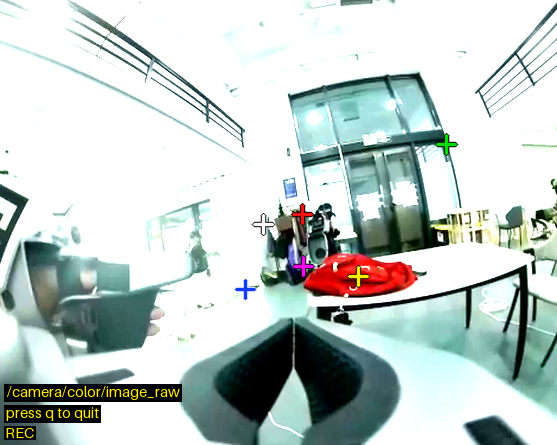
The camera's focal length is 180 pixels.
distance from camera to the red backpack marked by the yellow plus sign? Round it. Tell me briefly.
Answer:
Close to 0.7 m.
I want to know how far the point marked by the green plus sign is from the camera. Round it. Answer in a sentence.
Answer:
The point marked by the green plus sign sits about 3.0 m away.
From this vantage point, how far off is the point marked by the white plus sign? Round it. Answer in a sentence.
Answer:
The camera is 4.0 m from the point marked by the white plus sign.
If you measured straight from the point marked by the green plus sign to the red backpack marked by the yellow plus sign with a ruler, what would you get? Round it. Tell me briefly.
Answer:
4.7 m or so.
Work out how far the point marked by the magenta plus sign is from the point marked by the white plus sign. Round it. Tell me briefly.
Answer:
Roughly 1.3 m in a straight line.
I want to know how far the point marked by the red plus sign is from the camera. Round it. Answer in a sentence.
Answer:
The depth is 3.5 m.
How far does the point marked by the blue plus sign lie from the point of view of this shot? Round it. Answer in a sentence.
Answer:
The camera is 3.8 m from the point marked by the blue plus sign.
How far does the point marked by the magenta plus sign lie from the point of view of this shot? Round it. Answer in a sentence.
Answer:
It's 3.4 m away.
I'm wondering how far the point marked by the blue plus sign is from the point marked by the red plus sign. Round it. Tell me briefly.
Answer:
approx 2.0 m
